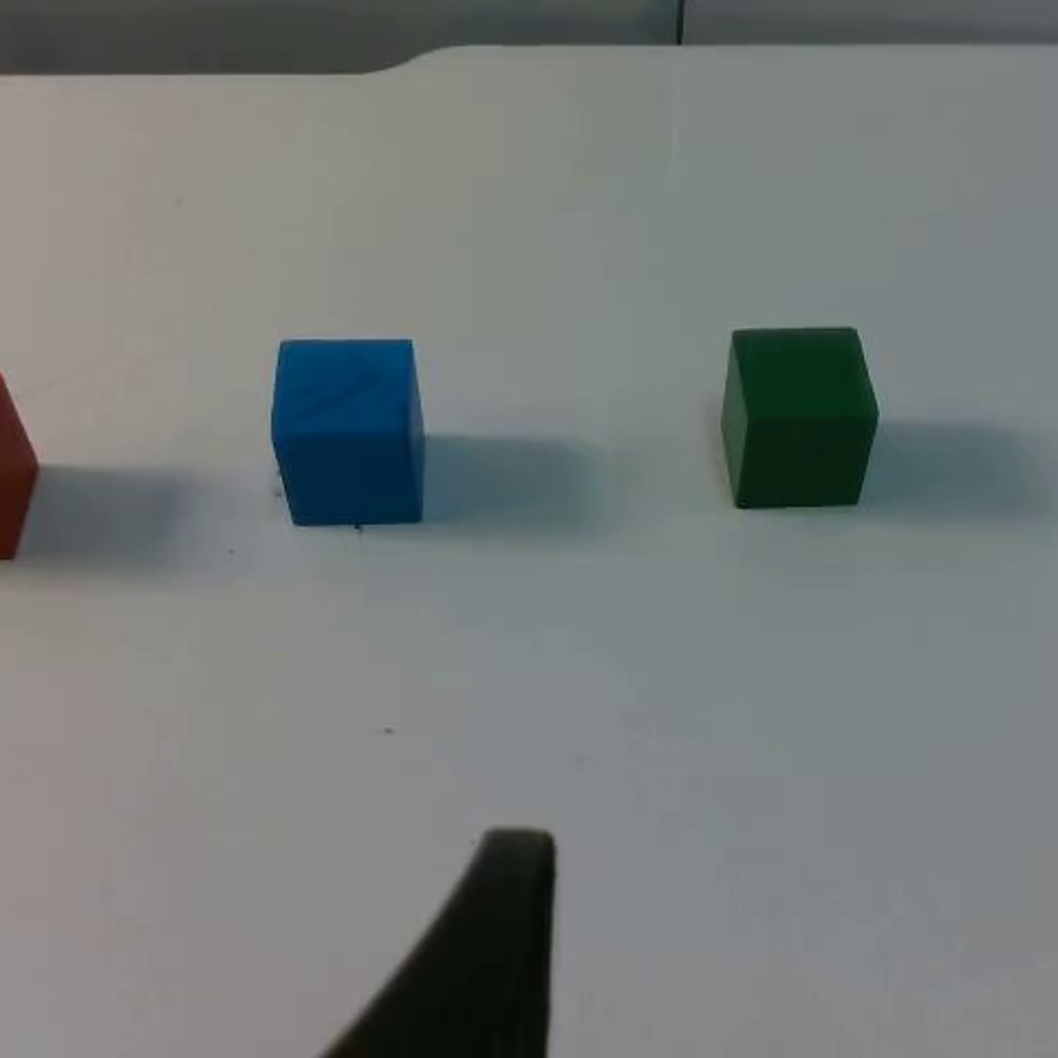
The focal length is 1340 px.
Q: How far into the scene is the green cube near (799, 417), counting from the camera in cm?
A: Approx. 48 centimeters.
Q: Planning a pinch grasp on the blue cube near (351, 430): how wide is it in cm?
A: Approx. 5 centimeters.
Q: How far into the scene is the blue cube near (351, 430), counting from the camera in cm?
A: Approx. 47 centimeters.
